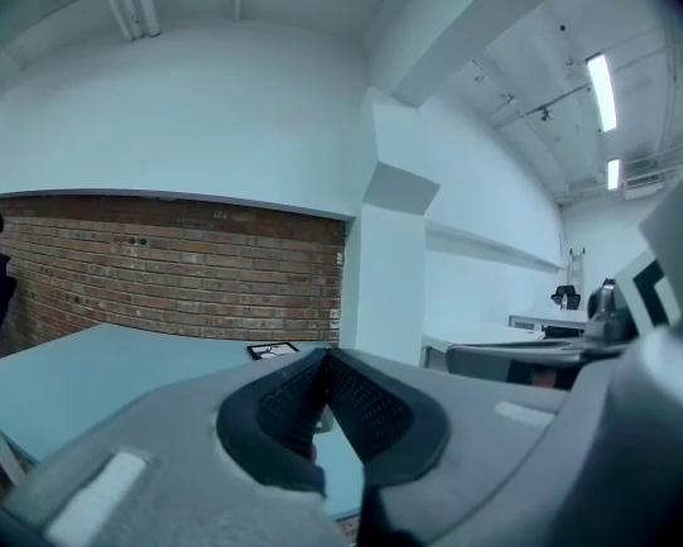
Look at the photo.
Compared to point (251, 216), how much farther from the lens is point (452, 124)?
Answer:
50.8 cm
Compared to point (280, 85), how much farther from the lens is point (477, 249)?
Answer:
80.1 cm
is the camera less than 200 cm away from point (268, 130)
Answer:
yes
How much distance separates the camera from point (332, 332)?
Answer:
104.4 cm
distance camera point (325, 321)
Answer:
102.7 cm
